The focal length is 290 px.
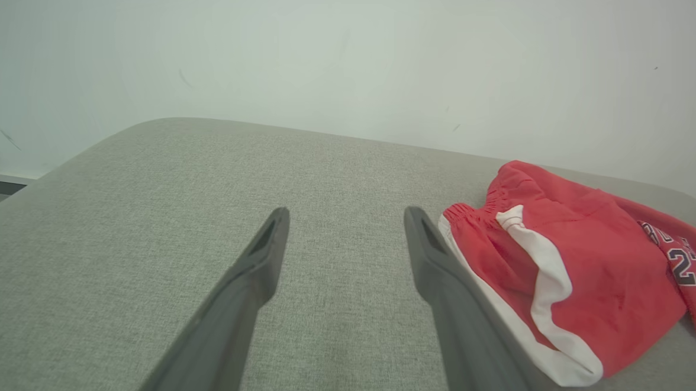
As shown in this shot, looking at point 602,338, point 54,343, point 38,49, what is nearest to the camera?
point 54,343

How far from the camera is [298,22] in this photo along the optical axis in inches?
20.68

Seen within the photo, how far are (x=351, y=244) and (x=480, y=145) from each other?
0.528 meters

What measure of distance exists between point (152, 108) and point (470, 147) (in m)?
0.700

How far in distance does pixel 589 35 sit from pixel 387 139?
1.412 feet

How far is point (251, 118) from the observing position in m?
0.608

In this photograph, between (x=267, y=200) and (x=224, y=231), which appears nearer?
(x=224, y=231)

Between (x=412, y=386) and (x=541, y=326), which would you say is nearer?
(x=412, y=386)

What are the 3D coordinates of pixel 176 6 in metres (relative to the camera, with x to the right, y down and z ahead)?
(-0.312, -0.343, 0.507)

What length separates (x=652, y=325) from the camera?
0.191 metres

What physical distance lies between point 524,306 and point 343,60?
512 mm

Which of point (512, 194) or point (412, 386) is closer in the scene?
point (412, 386)

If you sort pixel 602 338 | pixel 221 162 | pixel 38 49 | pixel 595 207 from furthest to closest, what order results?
pixel 38 49, pixel 221 162, pixel 595 207, pixel 602 338

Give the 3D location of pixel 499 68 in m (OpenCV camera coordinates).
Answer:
(0.300, -0.253, 0.569)

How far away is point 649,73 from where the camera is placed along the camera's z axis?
573mm

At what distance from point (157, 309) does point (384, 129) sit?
541 millimetres

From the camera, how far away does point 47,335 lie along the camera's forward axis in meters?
0.153

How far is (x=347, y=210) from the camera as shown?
0.276 m

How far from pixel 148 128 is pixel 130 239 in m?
0.270

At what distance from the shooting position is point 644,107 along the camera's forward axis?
607 mm

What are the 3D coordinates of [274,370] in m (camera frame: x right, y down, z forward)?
(-0.043, 0.102, 0.158)

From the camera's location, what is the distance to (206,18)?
1.698 feet

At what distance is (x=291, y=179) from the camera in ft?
1.008
